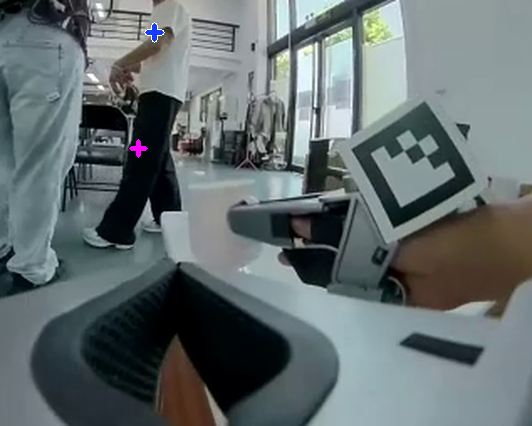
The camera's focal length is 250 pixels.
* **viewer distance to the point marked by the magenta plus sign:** 1067mm
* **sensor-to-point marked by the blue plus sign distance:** 914mm
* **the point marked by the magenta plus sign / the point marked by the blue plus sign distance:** 588mm
